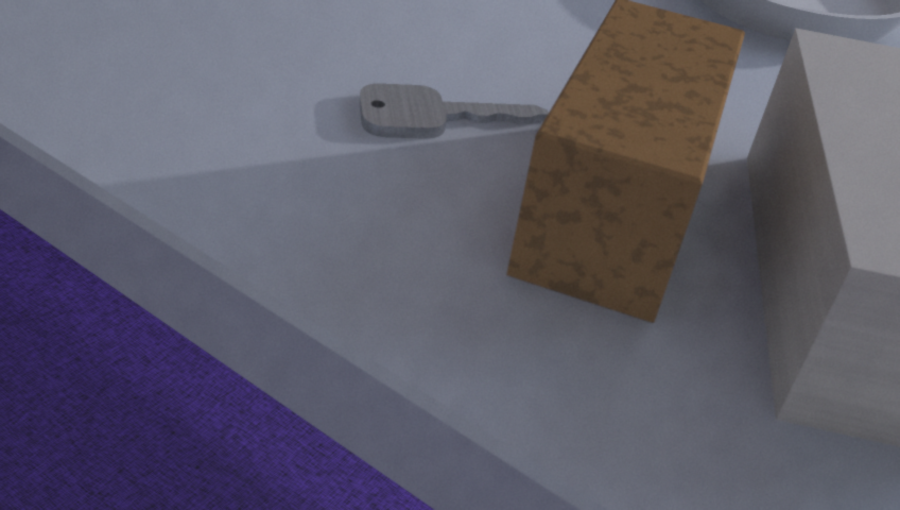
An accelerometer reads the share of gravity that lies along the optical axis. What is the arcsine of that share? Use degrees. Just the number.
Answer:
38
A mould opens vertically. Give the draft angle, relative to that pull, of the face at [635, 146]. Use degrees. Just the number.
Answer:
90
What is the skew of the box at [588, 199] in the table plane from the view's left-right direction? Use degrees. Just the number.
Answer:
70
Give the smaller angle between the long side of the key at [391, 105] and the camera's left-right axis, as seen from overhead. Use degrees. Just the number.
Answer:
8
